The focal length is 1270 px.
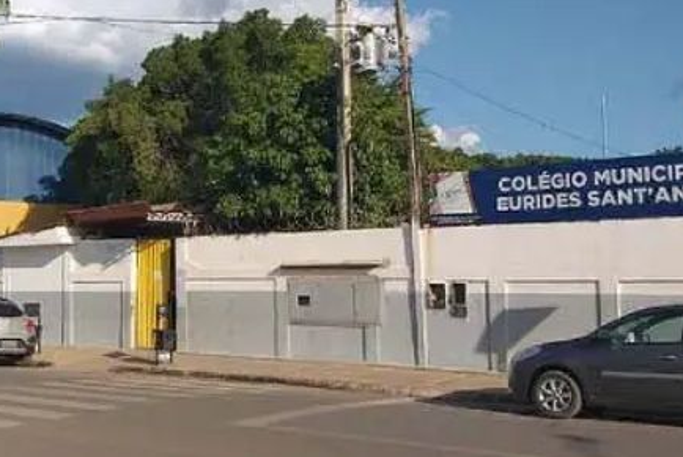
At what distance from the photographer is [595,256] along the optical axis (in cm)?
2155

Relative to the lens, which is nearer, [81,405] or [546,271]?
[81,405]

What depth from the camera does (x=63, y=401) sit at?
1832cm

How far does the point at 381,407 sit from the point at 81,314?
15044mm

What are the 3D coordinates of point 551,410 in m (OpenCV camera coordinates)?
(2.69, 2.33, 16.29)

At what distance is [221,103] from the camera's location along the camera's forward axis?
45079 millimetres

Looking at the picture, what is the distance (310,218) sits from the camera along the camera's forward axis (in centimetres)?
2941

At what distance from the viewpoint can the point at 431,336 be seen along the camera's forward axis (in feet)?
77.3

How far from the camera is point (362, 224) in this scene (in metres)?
29.8

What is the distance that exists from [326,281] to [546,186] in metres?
4.96

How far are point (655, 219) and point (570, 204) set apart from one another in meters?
2.17

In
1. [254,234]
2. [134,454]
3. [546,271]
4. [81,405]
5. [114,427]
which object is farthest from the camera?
[254,234]

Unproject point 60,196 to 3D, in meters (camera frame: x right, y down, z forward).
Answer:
(-12.16, -1.40, 54.50)

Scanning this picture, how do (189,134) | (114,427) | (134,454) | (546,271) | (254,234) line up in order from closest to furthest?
(134,454) → (114,427) → (546,271) → (254,234) → (189,134)

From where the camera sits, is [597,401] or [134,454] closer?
[134,454]

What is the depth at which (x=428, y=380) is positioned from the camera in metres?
21.4

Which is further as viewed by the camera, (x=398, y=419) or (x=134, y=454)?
(x=398, y=419)

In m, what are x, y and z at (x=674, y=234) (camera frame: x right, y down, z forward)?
(5.39, 0.09, 20.67)

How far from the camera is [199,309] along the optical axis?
92.2 ft

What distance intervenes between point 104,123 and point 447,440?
34675 millimetres

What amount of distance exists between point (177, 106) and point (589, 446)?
3314 centimetres

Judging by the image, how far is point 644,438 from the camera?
1422cm

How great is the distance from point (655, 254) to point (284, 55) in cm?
2463
